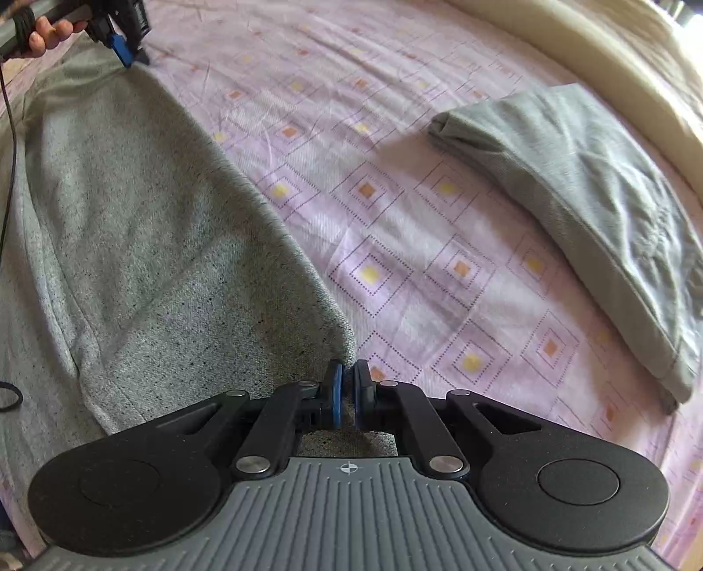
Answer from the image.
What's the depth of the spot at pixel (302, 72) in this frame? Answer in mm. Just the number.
245
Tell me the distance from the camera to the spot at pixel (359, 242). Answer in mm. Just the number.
194
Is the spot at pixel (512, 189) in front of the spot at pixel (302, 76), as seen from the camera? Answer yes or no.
Yes.
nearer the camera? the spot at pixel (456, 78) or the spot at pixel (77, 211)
spot at pixel (77, 211)
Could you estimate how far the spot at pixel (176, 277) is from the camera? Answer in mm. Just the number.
158
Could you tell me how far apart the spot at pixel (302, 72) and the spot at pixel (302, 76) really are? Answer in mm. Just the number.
6
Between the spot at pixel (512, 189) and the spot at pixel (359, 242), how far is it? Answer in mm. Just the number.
123
